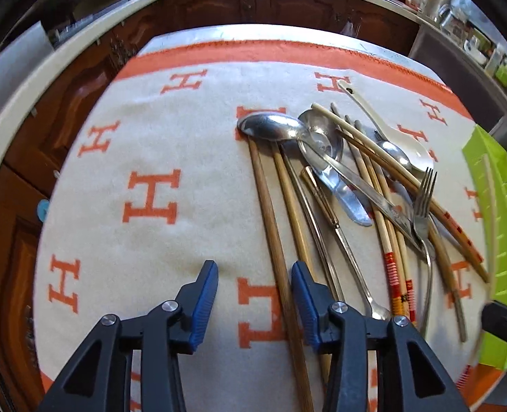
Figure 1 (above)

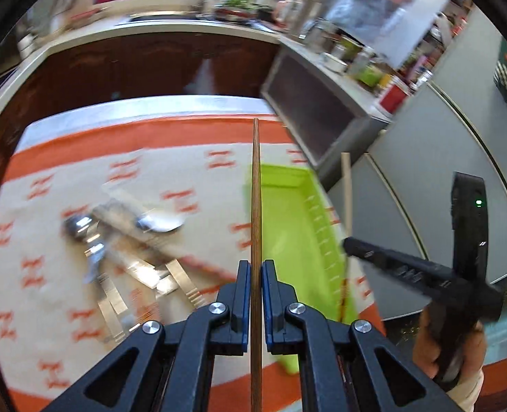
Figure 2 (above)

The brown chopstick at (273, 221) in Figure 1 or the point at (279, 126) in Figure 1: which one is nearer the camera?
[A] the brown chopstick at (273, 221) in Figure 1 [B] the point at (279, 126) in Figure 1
[A]
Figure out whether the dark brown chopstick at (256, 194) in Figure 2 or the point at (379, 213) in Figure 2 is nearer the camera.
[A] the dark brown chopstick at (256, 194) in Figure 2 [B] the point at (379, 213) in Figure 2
[A]
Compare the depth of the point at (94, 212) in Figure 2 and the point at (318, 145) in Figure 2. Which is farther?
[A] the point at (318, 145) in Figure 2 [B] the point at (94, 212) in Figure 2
[A]
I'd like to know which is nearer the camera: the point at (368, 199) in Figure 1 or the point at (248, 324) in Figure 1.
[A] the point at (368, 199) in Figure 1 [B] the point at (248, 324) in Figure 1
[B]
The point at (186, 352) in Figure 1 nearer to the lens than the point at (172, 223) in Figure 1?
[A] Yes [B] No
[A]
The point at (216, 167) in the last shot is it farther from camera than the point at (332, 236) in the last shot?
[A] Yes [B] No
[A]
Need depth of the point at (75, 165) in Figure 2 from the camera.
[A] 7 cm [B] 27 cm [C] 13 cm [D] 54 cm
[B]
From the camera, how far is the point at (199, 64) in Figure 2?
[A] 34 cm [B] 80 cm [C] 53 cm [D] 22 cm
[B]
